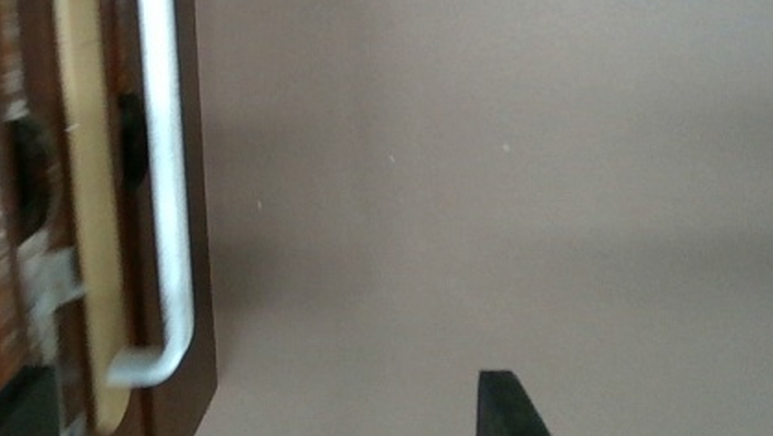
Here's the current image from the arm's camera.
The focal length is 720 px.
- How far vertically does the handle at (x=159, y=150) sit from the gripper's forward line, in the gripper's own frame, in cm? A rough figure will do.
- 5 cm up.
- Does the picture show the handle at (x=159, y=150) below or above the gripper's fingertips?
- Above.
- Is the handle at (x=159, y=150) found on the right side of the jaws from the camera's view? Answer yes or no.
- No.
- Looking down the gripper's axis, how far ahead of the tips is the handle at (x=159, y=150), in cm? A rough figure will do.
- Roughly 10 cm.
